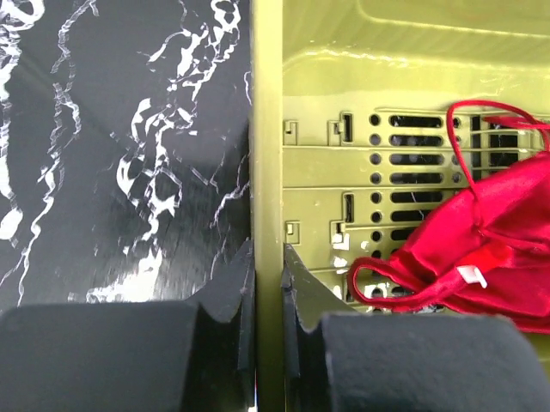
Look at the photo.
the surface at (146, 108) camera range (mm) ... 273
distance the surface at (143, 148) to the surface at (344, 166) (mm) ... 163
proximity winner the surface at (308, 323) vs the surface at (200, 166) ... surface at (308, 323)
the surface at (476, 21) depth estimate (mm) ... 237
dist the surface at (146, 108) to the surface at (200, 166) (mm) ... 64
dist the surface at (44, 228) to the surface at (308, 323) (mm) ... 259
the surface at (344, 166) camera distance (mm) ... 271
